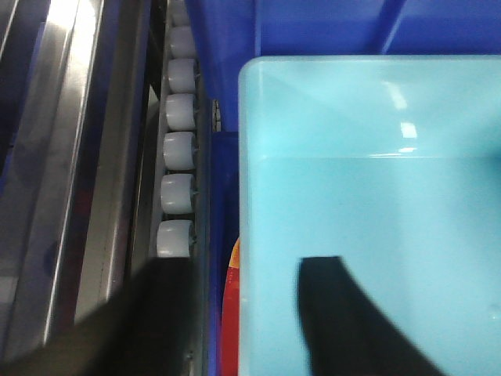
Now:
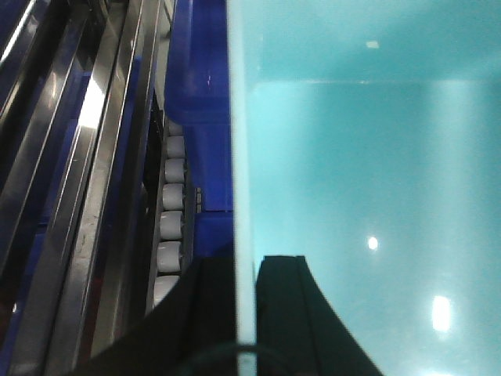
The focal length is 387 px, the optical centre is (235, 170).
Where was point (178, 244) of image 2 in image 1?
[190, 178]
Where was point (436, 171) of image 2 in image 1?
out of view
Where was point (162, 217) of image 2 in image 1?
[166, 140]
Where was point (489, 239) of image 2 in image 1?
out of view
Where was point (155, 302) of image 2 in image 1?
[162, 254]
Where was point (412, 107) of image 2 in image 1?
out of view
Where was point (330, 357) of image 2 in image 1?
on the gripper
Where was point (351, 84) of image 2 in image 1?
out of view
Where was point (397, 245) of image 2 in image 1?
out of view
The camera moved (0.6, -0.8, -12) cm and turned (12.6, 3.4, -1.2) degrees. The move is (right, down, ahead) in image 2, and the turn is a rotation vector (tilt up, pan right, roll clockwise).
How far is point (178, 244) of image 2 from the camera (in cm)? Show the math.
Same point in image 1: (190, 178)
Lens distortion: small
With the camera's turn undone = (190, 178) rotated by (-12.6, -3.4, 1.2) degrees = (164, 264)
Parallax in y = 264 - 244 = 20 px
Pixels from centre = 264 - 170 = 94 px
Depth = (focal length × move down - pixels from centre × move ahead) / parallax = (387 × (-0.8) - 94 × (-12)) / 20 = (-309.6 - (-1128)) / 20 = 818.4 / 20 = 40.9 cm
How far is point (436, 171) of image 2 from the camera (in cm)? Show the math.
Same point in image 1: out of view, so can't triangulate
Depth ≈ 20.6 cm
